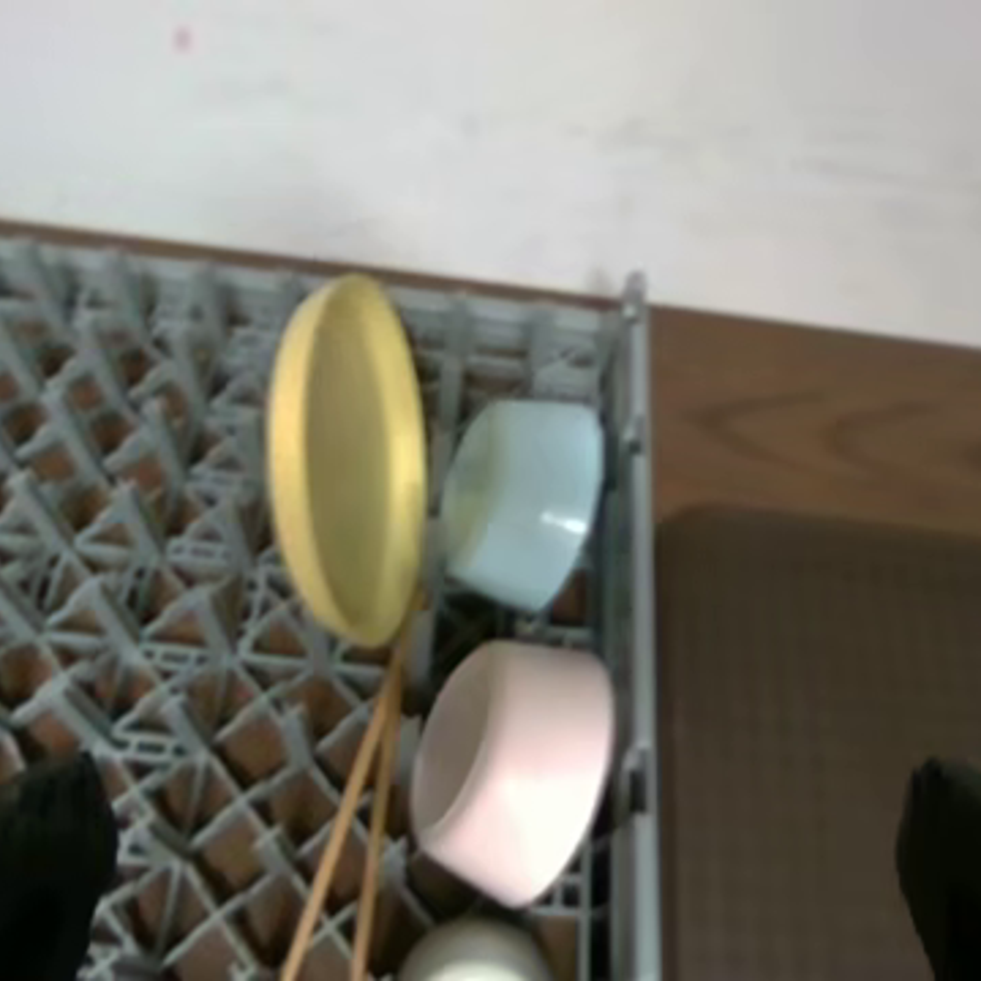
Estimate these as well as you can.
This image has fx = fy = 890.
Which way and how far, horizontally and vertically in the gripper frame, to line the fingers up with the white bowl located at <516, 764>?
Right 9 millimeters / down 188 millimeters.

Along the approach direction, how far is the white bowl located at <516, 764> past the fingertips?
Approximately 206 millimeters.

